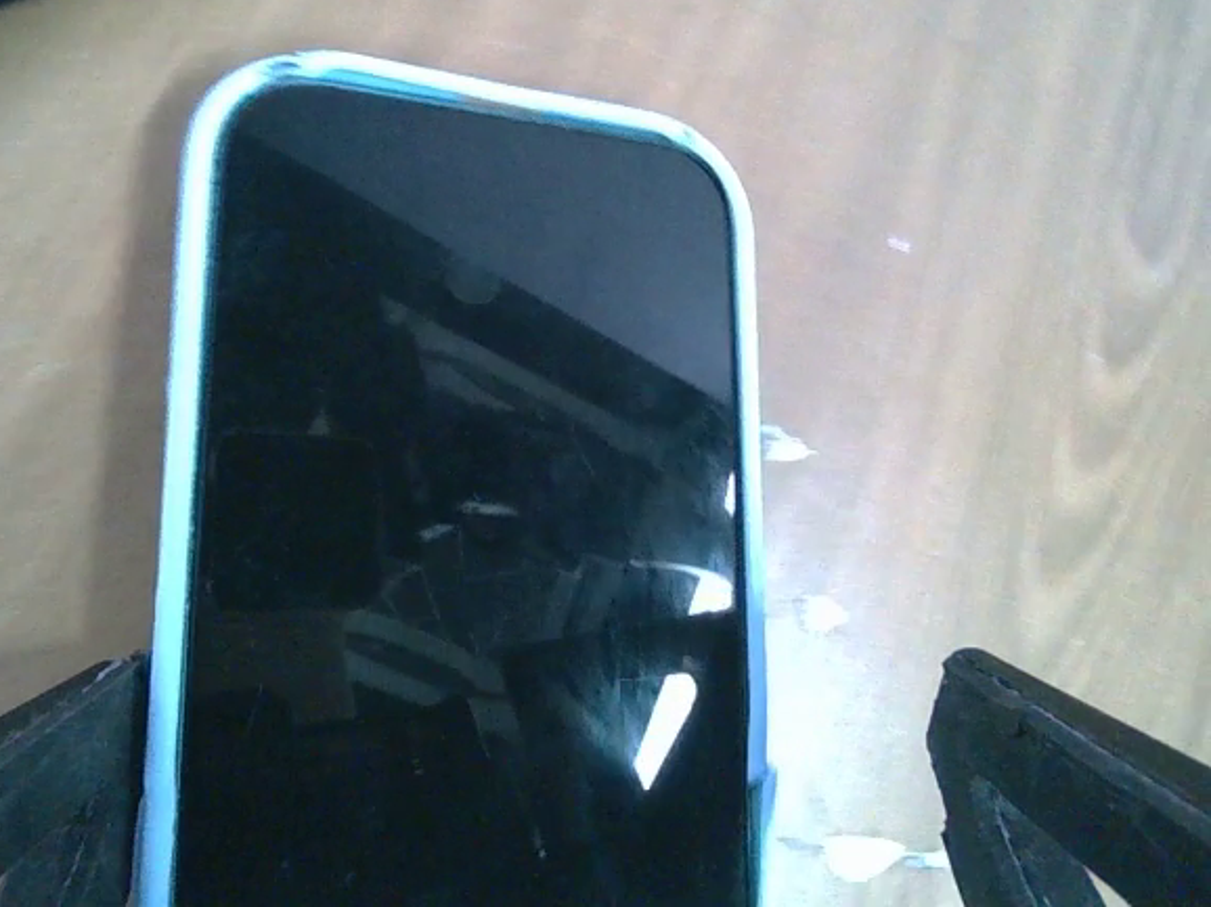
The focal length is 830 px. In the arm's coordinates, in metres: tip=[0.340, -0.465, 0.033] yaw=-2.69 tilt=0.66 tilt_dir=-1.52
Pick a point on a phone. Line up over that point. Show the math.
Phone: pixel (468, 531)
Where the gripper would land: (521, 692)
Gap right in the image ≈ -0.007 m
Gap up in the image ≈ 0.020 m
Image right, in the arm's axes = (cos(yaw), sin(yaw)) = (cos(-2.69), sin(-2.69)) = (-0.900, -0.436)
Image up, in the arm's axes = (-sin(yaw), cos(yaw)) = (0.436, -0.900)
Move = gap right × image right + gap up × image up = -0.007 × (-0.900, -0.436) + 0.020 × (0.436, -0.900) = (0.015, -0.015) m
Goal = tip + move = (0.340, -0.465) + (0.015, -0.015) = (0.355, -0.480) m
Distance to move = √(0.015² + (-0.015)²) = 0.021 m
Lined up already (within 0.02 m)? 0.021 ≥ 0.02, so no
